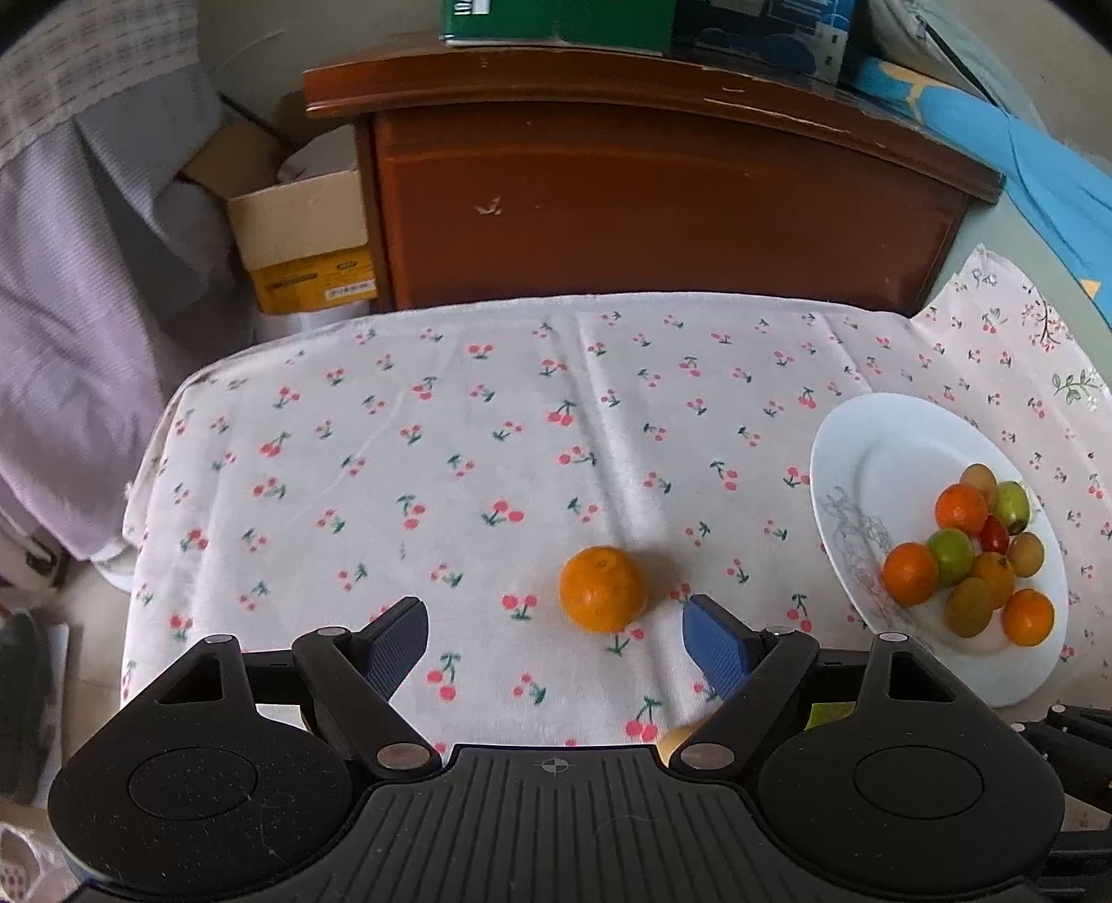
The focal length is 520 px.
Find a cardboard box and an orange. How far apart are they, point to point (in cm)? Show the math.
Cardboard box: pixel (303, 246), depth: about 37.1 cm
Orange: pixel (604, 594), depth: about 18.4 cm
Offset across the image: about 33.5 cm
Depth offset = 37.1 - 18.4 = 18.7 cm
Total distance = sqrt(offset across the image^2 + depth offset^2) = sqrt(33.5^2 + 18.7^2) = 38.4 cm
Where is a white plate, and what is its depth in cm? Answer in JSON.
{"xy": [886, 456], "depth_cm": 26.3}
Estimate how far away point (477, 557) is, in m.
0.217
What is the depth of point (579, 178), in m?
0.260
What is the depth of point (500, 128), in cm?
22.8
